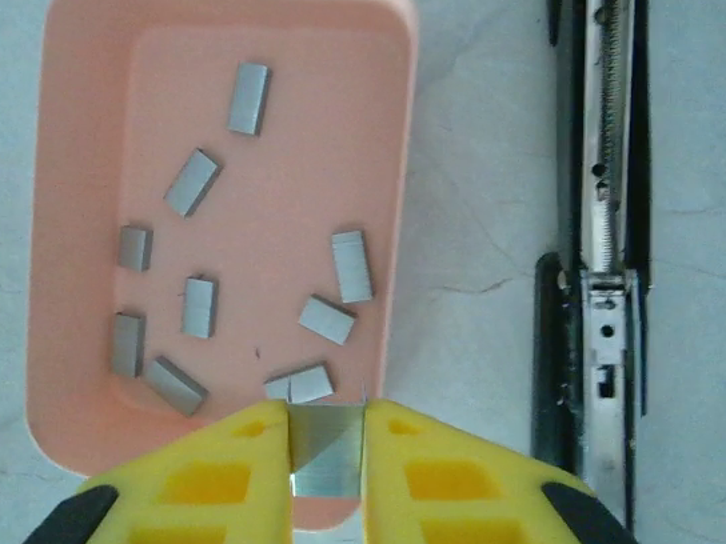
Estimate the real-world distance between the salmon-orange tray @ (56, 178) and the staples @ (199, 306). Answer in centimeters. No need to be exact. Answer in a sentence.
Measured in 3D, the distance from the salmon-orange tray to the staples is 7 cm.
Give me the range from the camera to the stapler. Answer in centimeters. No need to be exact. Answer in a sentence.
Seen from the camera, the stapler lies at a depth of 16 cm.
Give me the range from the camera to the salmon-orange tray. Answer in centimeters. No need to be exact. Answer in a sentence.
The salmon-orange tray has a depth from the camera of 19 cm.
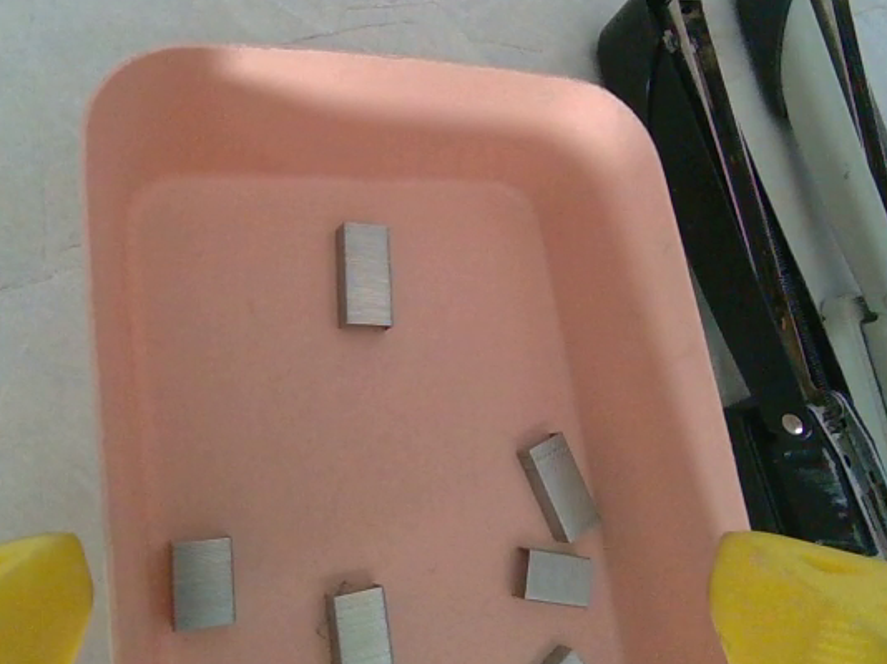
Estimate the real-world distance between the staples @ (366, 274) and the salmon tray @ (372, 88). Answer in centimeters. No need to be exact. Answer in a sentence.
Measured in 3D, the distance from the staples to the salmon tray is 5 cm.
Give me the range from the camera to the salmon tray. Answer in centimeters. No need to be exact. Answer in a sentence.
Seen from the camera, the salmon tray lies at a depth of 14 cm.
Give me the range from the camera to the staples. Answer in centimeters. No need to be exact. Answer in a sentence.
The staples have a depth from the camera of 17 cm.
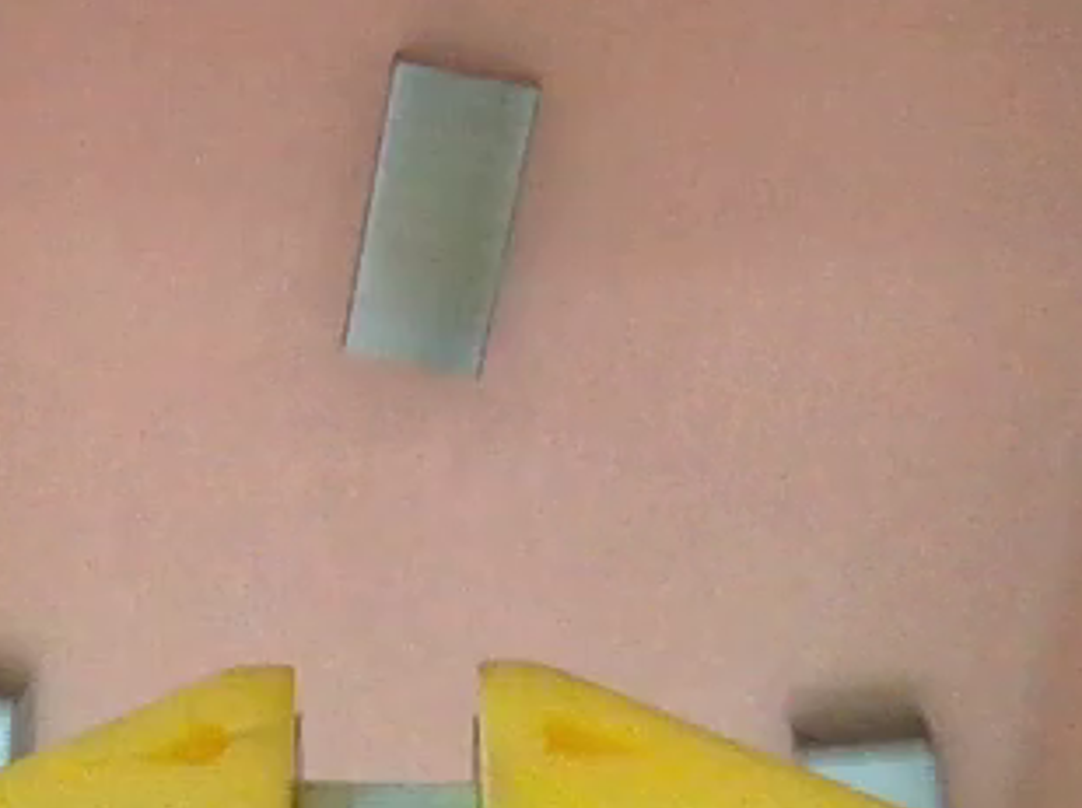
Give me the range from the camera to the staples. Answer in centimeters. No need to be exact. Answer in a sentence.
Seen from the camera, the staples lie at a depth of 12 cm.
